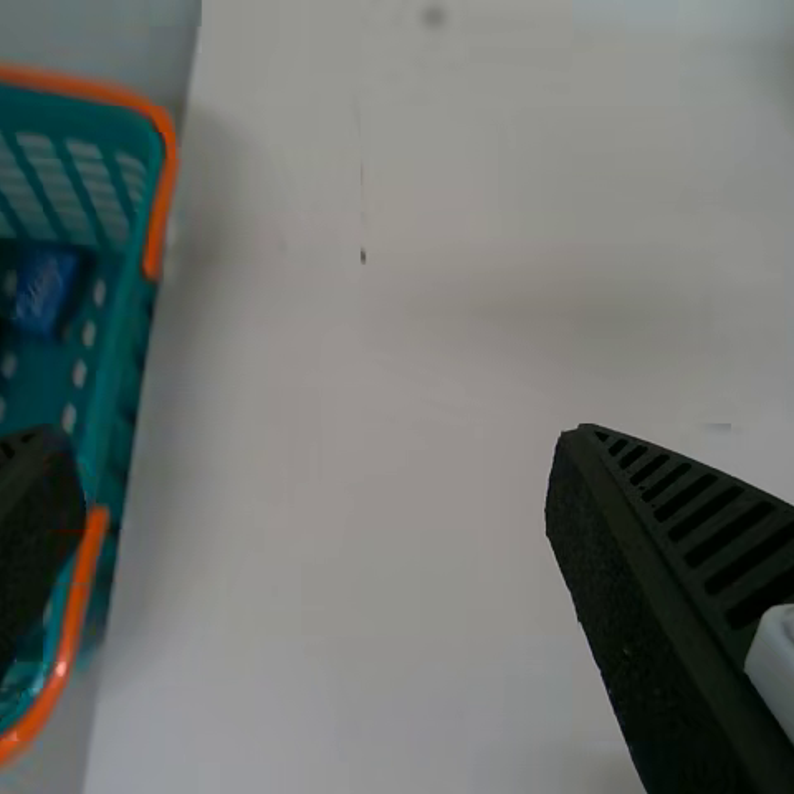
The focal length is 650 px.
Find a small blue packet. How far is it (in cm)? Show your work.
Location: (50, 268)
Opposite edges: (17, 287), (73, 293)
Size in the image = sqrt((73 - 17)^2 + (293 - 287)^2) = 56 px
Real size: about 4.2 cm
Distance from the camera = focal length * real size / size in the image = 650 * 4.2 / 56 = 48.8 cm
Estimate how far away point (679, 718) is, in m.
0.07
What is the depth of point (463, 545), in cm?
38.1
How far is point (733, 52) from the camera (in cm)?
50.2
